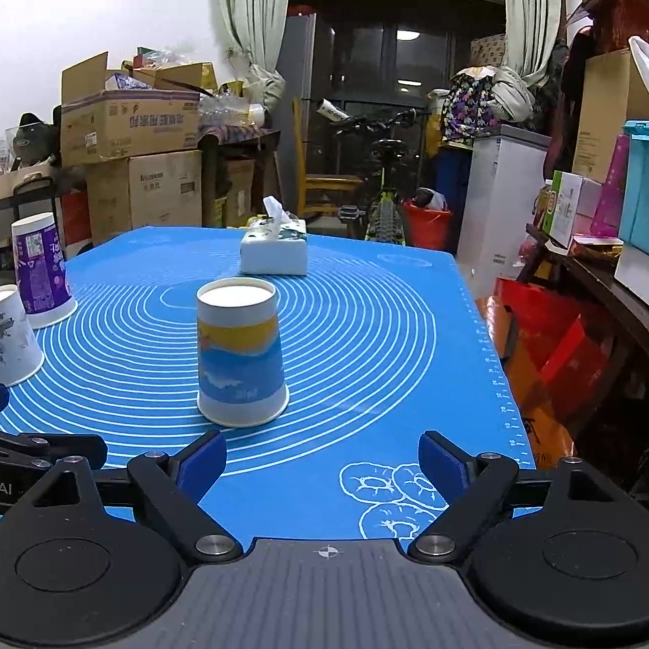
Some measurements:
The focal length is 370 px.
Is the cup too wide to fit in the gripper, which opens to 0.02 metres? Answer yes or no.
yes
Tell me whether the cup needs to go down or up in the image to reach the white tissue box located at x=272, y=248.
up
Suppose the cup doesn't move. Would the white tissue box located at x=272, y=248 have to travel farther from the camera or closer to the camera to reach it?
closer
